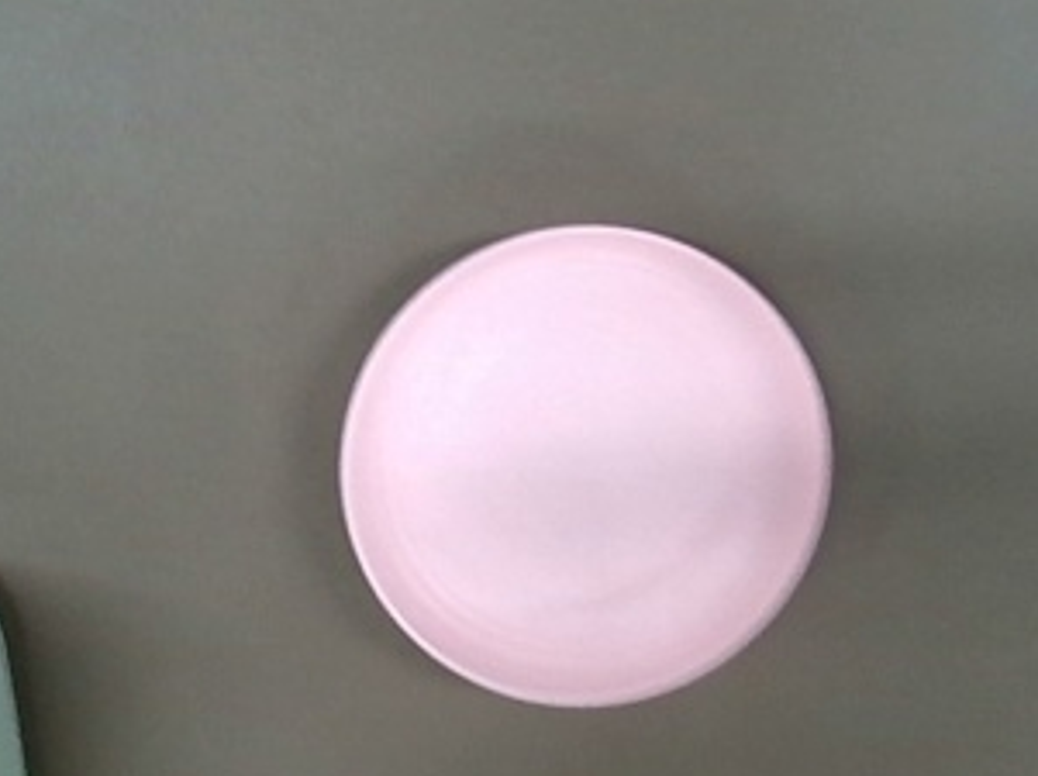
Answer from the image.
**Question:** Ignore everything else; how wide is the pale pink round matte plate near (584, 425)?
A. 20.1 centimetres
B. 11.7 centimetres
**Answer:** A

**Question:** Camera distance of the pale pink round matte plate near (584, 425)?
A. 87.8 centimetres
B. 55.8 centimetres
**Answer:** B

